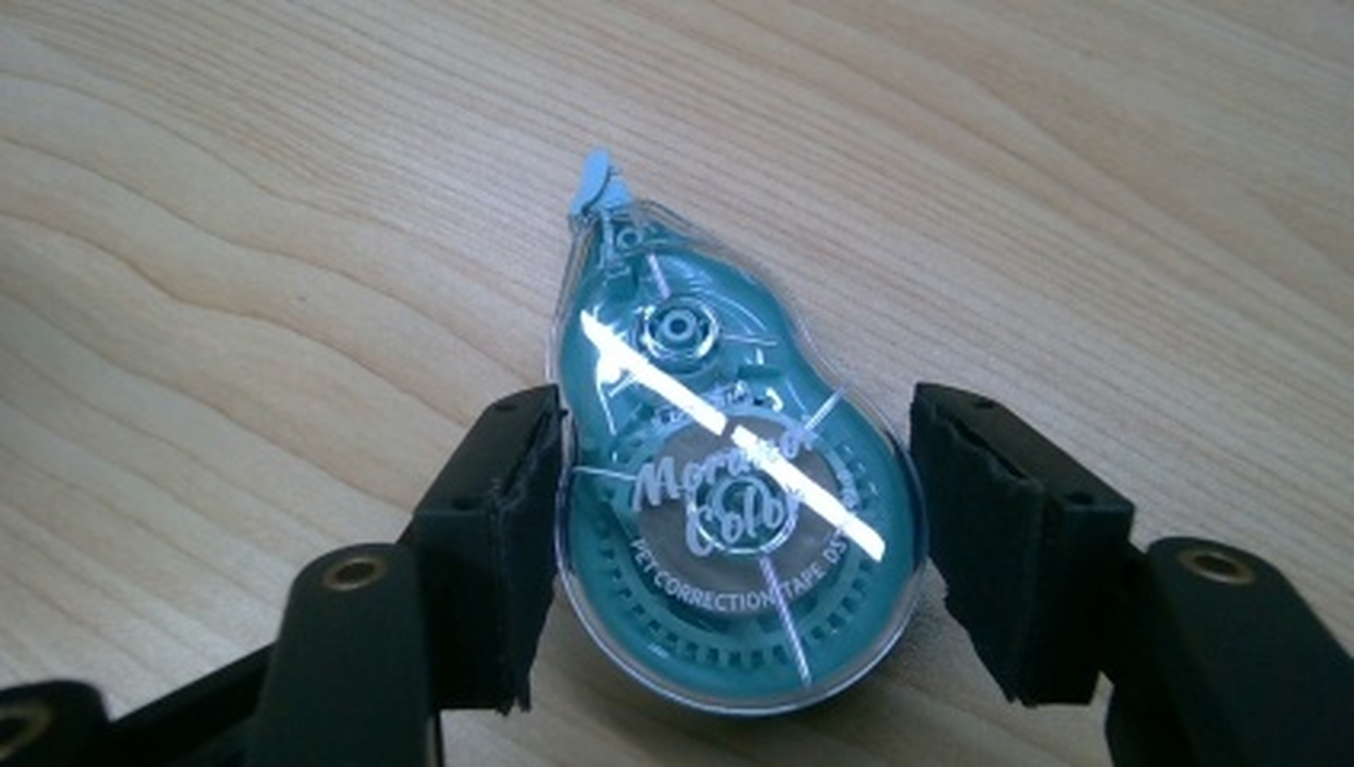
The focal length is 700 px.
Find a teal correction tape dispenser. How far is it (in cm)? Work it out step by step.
Location: (739, 532)
Endpoints: (560, 314), (858, 677)
Span in pixels = sqrt((858 - 560)**2 + (677 - 314)**2) = 470 px
Actual span ~ 5.8 cm
Depth = focal length * actual span / span in pixels = 700 * 5.8 / 470 = 8.6 cm
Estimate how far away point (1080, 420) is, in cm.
12.5
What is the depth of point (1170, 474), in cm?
12.2
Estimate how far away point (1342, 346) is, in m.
0.130
